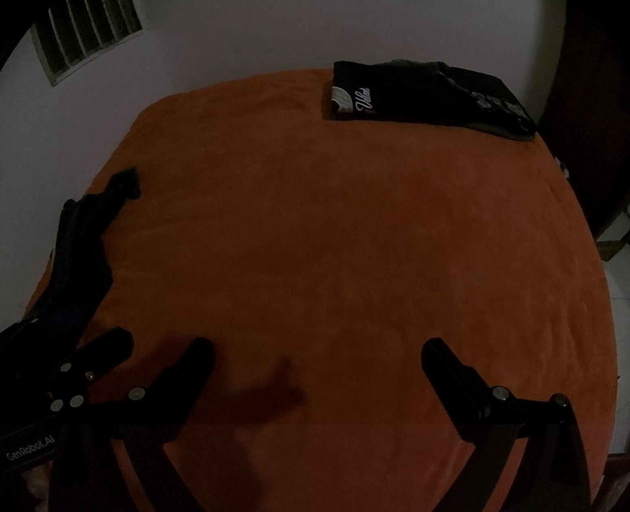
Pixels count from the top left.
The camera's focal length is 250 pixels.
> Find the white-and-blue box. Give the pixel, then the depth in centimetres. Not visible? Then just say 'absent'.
absent
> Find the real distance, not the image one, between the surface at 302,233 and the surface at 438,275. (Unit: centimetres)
18.4 cm
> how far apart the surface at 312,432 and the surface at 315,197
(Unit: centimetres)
30.8 cm
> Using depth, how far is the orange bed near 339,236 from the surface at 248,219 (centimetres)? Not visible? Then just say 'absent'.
13.8 cm
